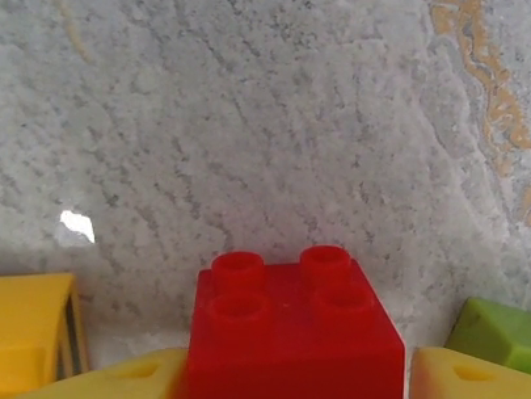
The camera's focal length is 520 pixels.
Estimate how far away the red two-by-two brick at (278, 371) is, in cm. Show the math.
Real span ≈ 3.1 cm
Opposite edges: (188, 371), (403, 371)
Span in pixels = 403 - 188 = 215 px
Depth = focal length * real span / span in pixels = 520 * 3.1 / 215 = 7.5 cm
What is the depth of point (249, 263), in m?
0.092
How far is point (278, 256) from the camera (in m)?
0.102
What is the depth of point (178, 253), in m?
0.100
